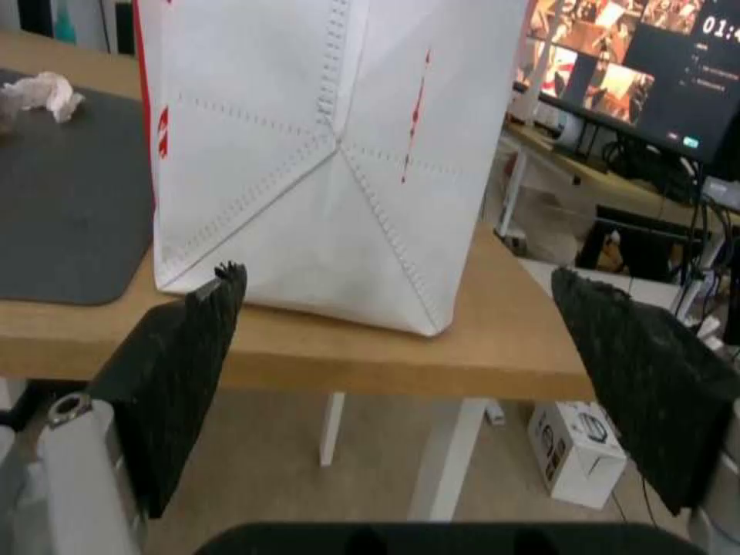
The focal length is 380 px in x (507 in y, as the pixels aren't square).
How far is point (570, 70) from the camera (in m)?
1.145
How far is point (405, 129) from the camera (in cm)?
21.8
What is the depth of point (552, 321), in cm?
34.2
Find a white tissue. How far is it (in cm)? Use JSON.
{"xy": [47, 91], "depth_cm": 40.9}
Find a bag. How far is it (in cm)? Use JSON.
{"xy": [324, 132], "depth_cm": 21.6}
